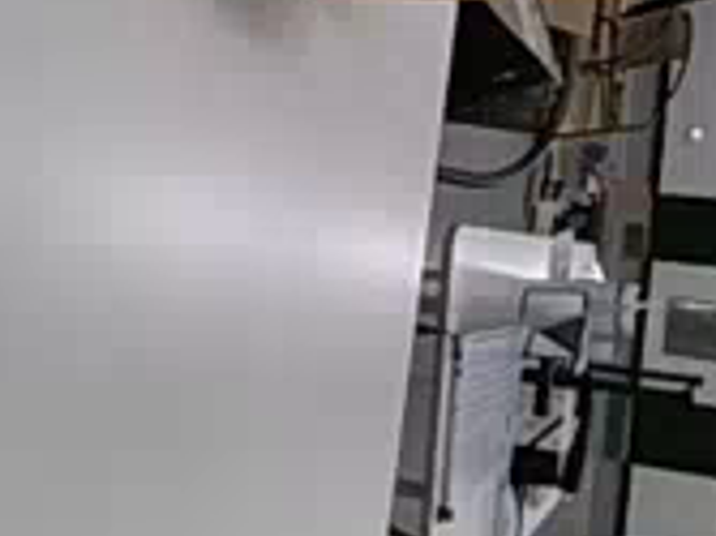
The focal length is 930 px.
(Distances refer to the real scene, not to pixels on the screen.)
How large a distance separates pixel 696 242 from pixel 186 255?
8.10 meters

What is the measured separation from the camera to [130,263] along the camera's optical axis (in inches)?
16.00

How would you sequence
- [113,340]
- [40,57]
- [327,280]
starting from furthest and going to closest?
1. [327,280]
2. [113,340]
3. [40,57]

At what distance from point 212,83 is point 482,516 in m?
1.14

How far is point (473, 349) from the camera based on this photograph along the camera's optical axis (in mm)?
1308

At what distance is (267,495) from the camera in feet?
1.80

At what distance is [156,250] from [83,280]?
0.05 meters

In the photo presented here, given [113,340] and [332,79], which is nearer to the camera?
[113,340]

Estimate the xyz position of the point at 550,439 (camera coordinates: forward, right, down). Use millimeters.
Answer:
(1563, 325, 286)

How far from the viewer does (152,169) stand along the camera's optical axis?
41.2cm

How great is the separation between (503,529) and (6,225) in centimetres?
139.9

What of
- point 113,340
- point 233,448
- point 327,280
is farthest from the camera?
point 327,280

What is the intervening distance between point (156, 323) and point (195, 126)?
0.310 feet

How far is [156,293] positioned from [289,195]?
0.13m

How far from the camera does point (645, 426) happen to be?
8060mm

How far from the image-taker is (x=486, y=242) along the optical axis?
4.514 ft

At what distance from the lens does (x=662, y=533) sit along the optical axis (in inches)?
313.46

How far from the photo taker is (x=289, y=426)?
565mm

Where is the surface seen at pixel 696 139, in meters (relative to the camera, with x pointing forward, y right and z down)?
(7.877, 2.950, -1.123)

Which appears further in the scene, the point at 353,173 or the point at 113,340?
the point at 353,173

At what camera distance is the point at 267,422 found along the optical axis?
0.54 metres

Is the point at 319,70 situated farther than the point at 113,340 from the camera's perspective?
Yes

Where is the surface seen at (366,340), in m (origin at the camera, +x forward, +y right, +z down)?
(0.668, 0.007, 0.051)
